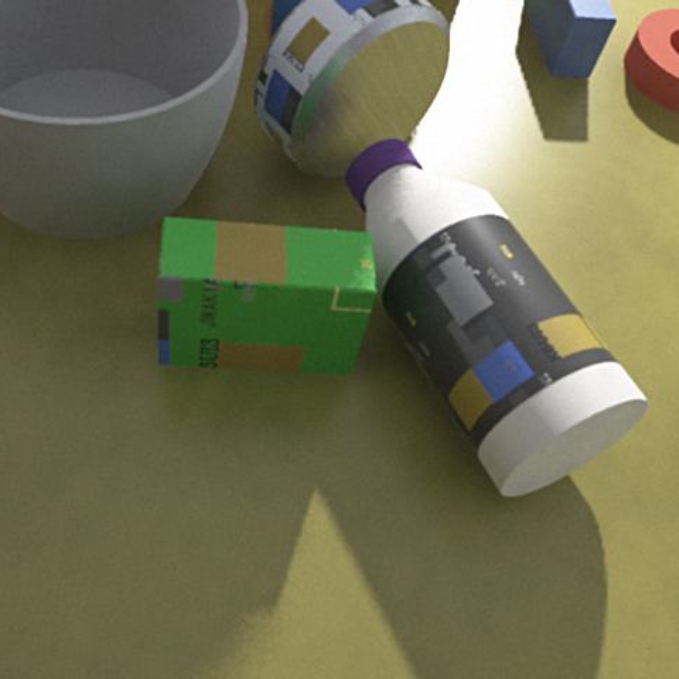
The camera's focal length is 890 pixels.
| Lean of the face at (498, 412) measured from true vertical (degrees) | 28 |
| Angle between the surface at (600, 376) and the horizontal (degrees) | 10 |
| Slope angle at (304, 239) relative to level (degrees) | 0 |
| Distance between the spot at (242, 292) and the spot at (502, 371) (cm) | 9 |
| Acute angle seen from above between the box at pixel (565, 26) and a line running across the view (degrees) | 83 |
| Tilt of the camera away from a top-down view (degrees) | 36 |
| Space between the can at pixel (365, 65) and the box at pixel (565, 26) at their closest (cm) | 9 |
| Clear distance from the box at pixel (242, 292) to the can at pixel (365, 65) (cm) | 6 |
